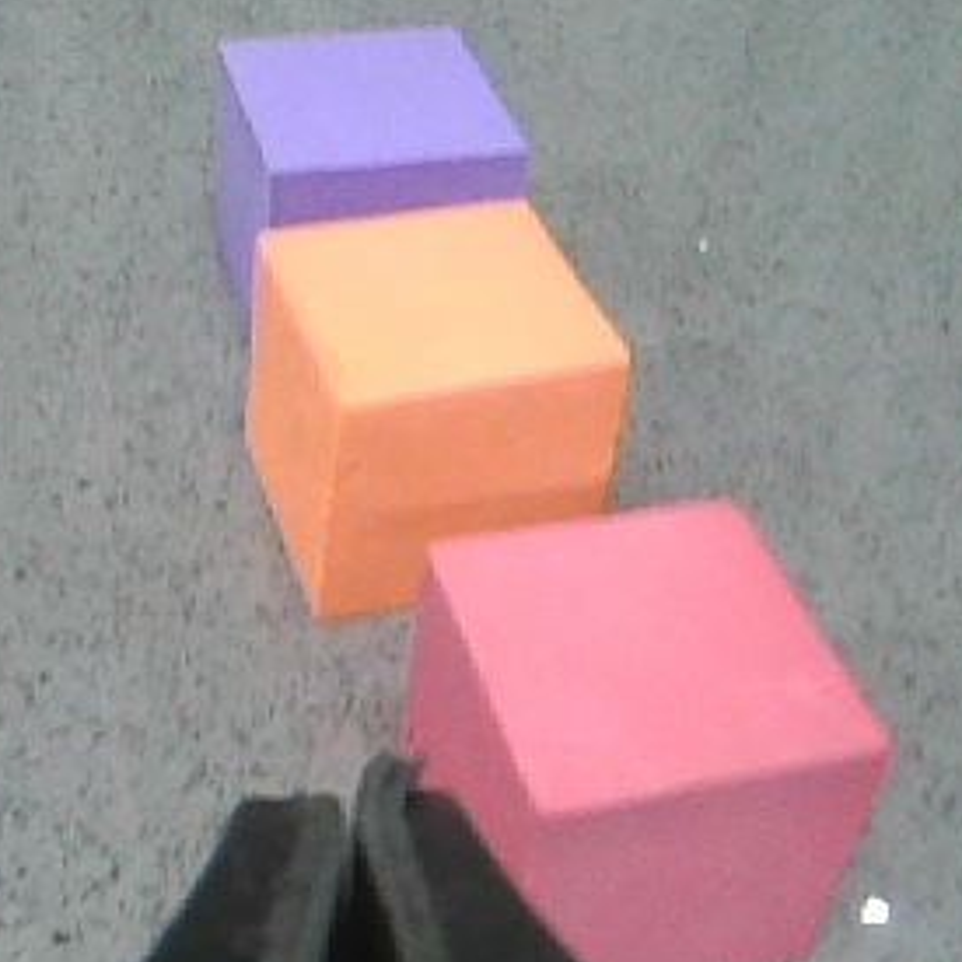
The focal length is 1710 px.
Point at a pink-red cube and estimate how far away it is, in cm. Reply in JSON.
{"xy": [638, 732], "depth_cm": 26.3}
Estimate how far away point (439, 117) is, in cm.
39.6
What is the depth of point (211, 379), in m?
0.415
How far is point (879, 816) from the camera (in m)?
0.328
